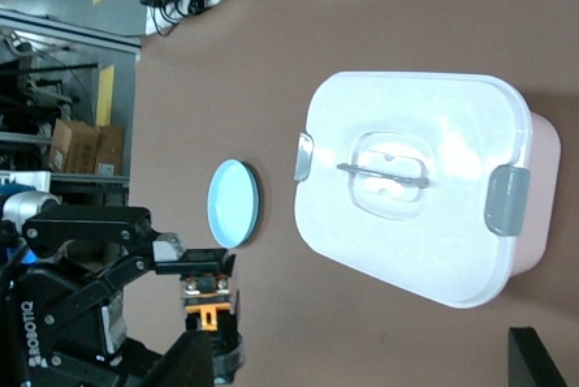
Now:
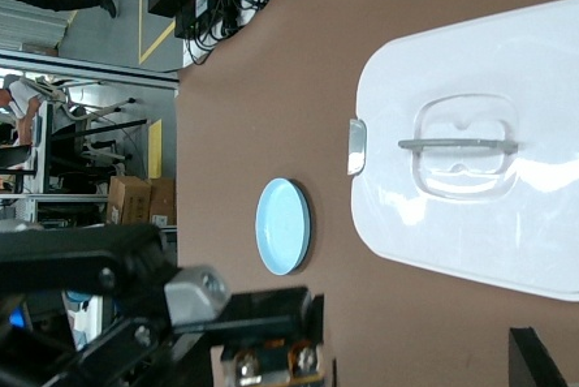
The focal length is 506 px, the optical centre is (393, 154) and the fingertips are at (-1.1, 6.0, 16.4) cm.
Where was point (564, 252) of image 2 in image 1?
[451, 271]
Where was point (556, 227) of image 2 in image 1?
[448, 251]
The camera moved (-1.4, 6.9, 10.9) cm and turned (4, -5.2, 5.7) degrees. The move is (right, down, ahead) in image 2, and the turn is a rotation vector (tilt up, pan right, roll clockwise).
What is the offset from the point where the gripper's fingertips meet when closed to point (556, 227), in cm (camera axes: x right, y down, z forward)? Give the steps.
Same point in image 1: (448, 251)
Lens distortion: small
Without the rotation = (448, 251) rotated by (-4, 5.2, -5.7) degrees = (508, 281)
Parallax in y = 281 - 227 = 54 px
Pixels from centre = 281 - 154 = 127 px
Depth = (focal length * move down - pixels from centre * move ahead) / parallax = (506 * 6.9 - 127 * 10.9) / 54 = (3491.4 - 1384.3) / 54 = 2107.1 / 54 = 39.0 cm
Right of the camera = (x - centre x) * depth / focal length = (556 - 393) * 39.0 / 506 = 12.6 cm
Down from the camera = (y - centre y) * depth / focal length = (227 - 154) * 39.0 / 506 = 5.6 cm
Offset = (right, down, depth) - fingertips = (12.6, 5.6, 39.0) - (-1.1, 6.0, 16.4) = (13.7, -0.4, 22.6) cm
Between the fingers? no
